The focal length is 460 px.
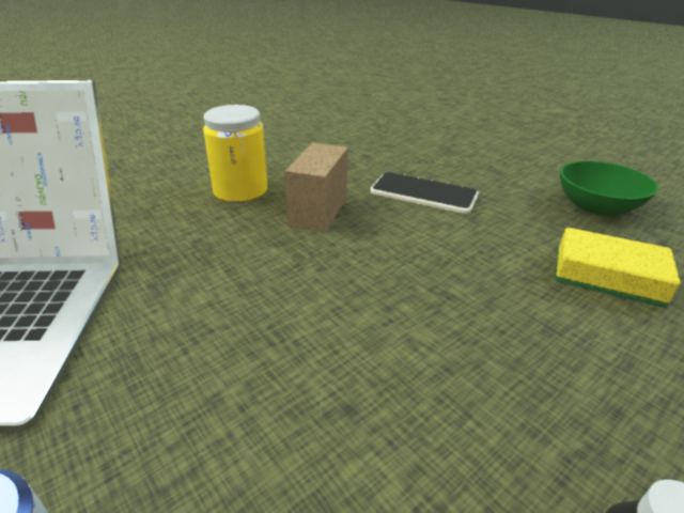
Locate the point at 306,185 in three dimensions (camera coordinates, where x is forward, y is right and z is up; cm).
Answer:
(58.0, -4.7, 9.1)

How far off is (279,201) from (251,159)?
0.248 feet

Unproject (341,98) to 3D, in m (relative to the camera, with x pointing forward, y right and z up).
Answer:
(1.111, -0.004, 0.382)

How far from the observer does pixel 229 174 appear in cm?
64.3

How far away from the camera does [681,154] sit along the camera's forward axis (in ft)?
2.804

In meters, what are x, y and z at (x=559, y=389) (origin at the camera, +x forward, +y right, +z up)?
(0.412, 0.188, -0.116)

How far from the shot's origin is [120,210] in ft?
2.135

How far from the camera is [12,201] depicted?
49.6 centimetres

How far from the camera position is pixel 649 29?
1.935 meters

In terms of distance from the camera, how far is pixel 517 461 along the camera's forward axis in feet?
1.163

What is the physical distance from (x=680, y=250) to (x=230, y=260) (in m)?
0.560

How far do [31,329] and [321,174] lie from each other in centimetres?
35.4

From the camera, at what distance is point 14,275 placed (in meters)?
0.499

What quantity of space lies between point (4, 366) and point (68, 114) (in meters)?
0.262

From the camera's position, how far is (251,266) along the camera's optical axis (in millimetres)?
546

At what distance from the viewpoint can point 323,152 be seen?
628mm
